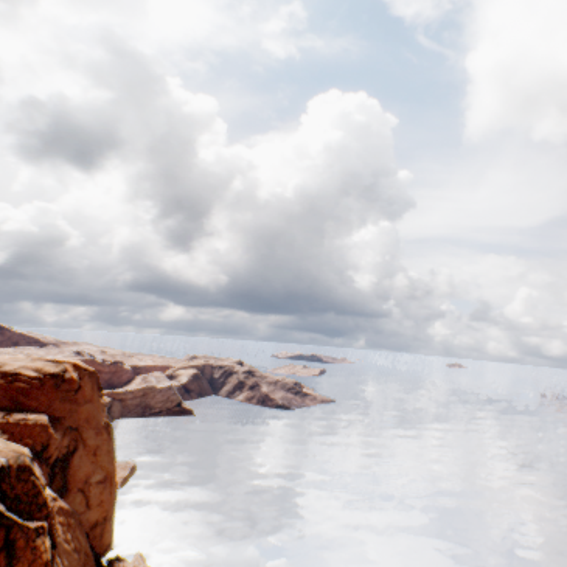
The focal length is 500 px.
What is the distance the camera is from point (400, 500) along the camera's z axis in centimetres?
7533

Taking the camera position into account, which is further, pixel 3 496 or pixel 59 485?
pixel 59 485

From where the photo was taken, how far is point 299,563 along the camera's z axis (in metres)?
55.9

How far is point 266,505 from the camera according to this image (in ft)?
238

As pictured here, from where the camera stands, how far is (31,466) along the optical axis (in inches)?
1514

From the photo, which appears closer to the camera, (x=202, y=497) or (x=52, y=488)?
(x=52, y=488)

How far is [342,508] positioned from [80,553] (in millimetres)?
36788

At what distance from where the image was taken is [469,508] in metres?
72.7

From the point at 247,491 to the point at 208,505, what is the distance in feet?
25.0

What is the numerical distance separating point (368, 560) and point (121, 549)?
88.0 ft

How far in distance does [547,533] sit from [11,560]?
62.7 m

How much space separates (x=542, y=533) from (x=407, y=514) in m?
18.3

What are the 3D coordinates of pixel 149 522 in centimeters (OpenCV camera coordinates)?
(-1511, 2899, 6604)

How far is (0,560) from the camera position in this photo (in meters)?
32.9

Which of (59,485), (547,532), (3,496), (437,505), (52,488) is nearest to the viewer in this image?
(3,496)

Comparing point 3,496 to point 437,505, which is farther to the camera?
point 437,505

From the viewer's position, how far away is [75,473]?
54.4 metres

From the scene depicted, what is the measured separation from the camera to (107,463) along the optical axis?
58.6 meters

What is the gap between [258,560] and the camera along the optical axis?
2228 inches

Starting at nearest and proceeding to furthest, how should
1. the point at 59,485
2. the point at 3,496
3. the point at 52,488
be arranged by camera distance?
the point at 3,496, the point at 52,488, the point at 59,485

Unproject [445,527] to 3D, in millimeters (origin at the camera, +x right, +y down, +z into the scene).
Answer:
(22393, 32770, 65781)

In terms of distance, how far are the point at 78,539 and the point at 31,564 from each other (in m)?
13.4

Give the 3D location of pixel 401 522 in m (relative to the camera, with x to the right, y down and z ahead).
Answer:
(16.73, 32.30, 67.16)
